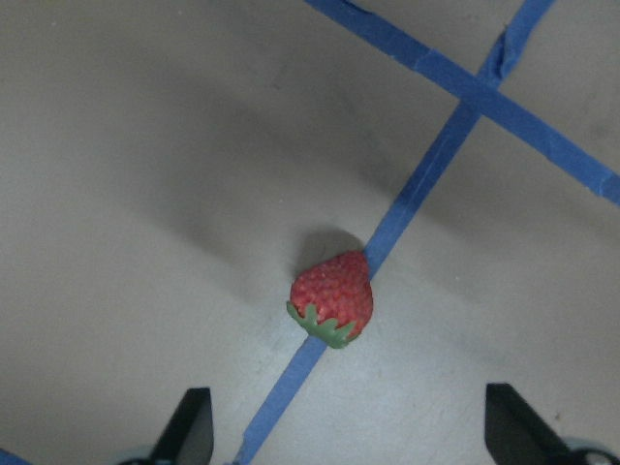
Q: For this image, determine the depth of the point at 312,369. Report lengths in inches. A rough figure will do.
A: 8 in.
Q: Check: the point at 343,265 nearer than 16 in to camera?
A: Yes.
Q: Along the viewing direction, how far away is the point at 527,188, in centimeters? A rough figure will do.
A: 18 cm.
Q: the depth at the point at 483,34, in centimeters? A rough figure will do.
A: 17 cm.
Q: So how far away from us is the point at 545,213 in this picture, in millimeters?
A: 181 mm.
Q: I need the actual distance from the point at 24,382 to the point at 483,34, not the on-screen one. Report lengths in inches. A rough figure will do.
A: 9 in.
